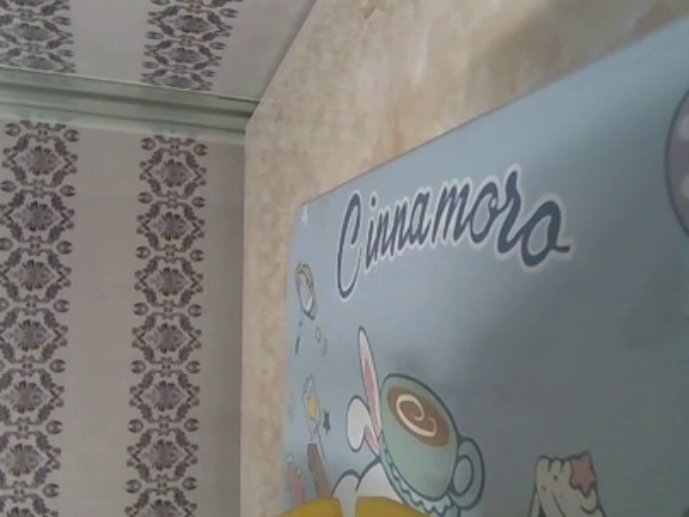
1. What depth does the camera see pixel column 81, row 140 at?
70.2 centimeters
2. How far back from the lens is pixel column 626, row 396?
7.7 centimeters
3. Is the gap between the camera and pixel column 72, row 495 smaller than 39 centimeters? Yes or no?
no
